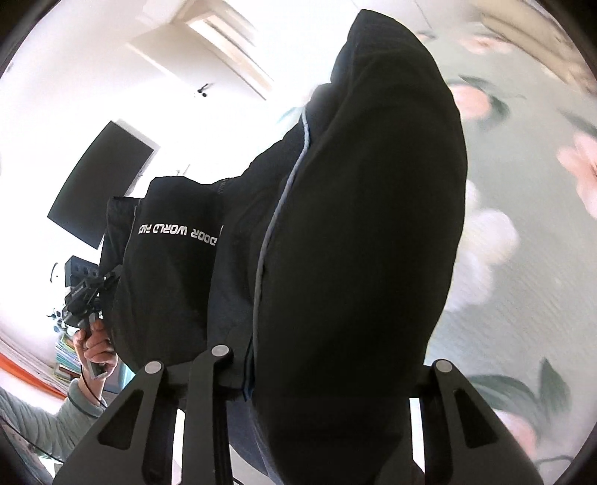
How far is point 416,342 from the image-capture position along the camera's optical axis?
0.194 ft

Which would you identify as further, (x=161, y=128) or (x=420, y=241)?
(x=161, y=128)

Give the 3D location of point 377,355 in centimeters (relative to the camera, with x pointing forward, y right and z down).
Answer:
(6.0, 2.4, 3.1)

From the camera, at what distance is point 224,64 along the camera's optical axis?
7.091 feet

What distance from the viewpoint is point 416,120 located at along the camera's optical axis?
68mm

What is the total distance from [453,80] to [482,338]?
561 mm

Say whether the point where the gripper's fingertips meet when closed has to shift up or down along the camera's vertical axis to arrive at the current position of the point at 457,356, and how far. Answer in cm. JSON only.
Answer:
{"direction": "down", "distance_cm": 7.9}

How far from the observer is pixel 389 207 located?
0.07 metres

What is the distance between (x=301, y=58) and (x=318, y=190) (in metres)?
2.10

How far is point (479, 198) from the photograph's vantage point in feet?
0.77

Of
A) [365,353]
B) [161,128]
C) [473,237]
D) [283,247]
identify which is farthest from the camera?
[161,128]

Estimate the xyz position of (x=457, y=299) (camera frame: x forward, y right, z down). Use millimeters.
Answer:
(214, 183, 57)

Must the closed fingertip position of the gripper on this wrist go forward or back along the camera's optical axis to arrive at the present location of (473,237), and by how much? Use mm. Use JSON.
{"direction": "forward", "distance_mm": 98}

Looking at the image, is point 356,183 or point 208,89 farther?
point 208,89

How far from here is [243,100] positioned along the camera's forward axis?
2.36m

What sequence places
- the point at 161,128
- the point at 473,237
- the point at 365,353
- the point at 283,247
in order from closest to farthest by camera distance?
1. the point at 365,353
2. the point at 283,247
3. the point at 473,237
4. the point at 161,128

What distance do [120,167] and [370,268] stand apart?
2.27 m

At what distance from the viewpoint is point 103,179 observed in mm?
1413

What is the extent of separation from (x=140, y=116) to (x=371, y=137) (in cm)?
244.1

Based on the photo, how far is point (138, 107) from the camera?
4.969 feet

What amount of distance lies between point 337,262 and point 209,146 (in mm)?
2466

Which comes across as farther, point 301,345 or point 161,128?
point 161,128

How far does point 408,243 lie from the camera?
0.205 feet

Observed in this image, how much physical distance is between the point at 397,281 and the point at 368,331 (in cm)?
1.7

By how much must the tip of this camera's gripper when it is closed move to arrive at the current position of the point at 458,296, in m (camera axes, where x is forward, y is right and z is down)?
(0.085, 0.183, 0.018)

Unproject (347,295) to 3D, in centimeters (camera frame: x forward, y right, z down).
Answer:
(6.6, 1.5, 1.4)

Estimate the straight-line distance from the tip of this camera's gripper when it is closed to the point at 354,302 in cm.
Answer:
7.0
